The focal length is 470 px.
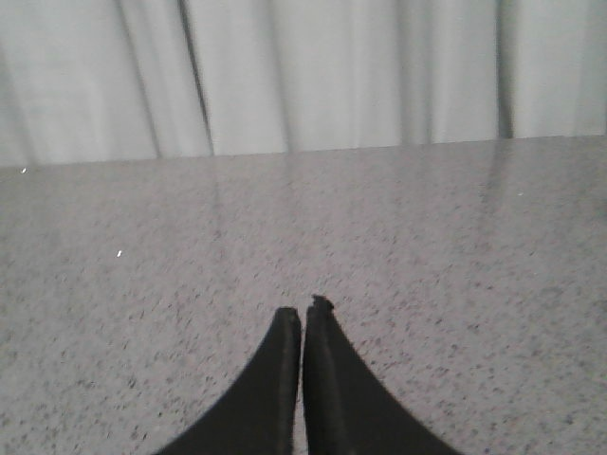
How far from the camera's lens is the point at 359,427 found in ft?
0.22

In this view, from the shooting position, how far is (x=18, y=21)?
1.761 ft

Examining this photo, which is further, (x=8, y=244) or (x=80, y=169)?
(x=80, y=169)

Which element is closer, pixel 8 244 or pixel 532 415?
pixel 532 415

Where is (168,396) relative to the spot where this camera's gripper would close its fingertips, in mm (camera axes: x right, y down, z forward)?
(-71, 65, 131)

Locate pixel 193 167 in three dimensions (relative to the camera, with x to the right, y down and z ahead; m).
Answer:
(-0.140, -0.053, 0.595)

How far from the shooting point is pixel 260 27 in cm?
57.6

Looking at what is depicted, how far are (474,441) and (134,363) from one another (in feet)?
0.61

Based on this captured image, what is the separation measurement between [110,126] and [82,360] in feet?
1.33

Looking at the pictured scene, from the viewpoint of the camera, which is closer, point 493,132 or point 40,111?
point 40,111

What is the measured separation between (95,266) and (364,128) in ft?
1.28

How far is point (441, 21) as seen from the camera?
0.58 meters

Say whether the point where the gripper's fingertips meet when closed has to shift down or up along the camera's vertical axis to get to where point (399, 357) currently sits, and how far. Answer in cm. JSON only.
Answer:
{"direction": "down", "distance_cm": 5.1}

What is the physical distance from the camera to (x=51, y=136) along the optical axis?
611 millimetres

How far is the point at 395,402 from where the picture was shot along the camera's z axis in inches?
2.96

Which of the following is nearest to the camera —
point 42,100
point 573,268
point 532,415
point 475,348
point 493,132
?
point 532,415

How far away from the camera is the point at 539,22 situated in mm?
586

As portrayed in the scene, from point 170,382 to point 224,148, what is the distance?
420 millimetres

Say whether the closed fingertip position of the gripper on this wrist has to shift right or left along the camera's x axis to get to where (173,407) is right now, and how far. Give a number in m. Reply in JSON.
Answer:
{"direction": "left", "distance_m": 0.066}

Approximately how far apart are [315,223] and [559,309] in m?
0.21

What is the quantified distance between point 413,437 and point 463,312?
0.833 feet

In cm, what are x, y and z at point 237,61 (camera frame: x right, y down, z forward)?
(-8.3, -18.4, 58.6)

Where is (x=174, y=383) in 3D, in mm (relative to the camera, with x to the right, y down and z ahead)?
(-71, 95, 255)

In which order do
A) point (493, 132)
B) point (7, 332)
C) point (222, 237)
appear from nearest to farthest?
1. point (7, 332)
2. point (222, 237)
3. point (493, 132)

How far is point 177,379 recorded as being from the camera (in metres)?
0.26

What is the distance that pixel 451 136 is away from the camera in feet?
2.13

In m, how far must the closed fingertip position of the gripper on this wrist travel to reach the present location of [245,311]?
0.20
